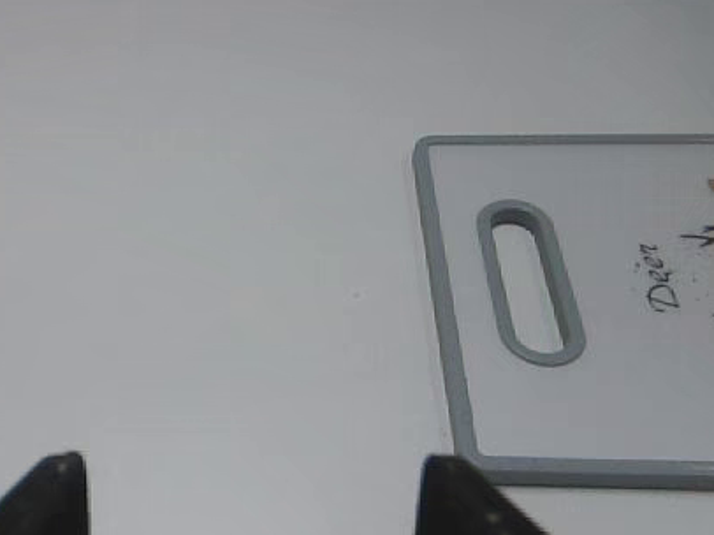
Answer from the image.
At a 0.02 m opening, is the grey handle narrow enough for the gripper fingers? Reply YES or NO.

NO.

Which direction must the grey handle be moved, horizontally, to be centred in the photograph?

Left.

